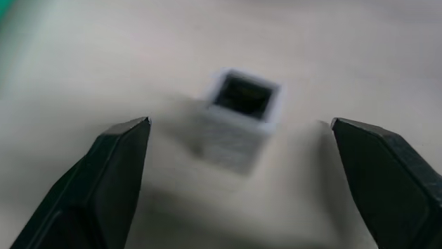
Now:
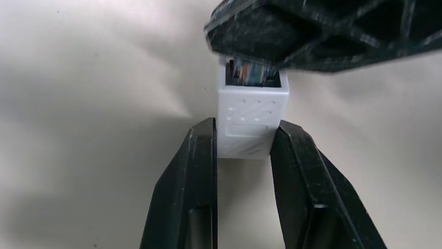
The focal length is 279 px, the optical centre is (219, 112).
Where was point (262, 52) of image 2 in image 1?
moved
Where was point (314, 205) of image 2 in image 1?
on the gripper
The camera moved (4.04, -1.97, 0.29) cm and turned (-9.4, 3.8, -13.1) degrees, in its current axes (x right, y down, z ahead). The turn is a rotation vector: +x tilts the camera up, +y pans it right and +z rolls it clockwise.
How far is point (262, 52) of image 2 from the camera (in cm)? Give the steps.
Match in image 1: it moved, so can't triangulate
Depth by eye ≈ 6.8 cm
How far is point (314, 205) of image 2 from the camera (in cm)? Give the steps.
Match in image 1: it moves with the camera, so can't triangulate
Depth by eye ≈ 6.0 cm
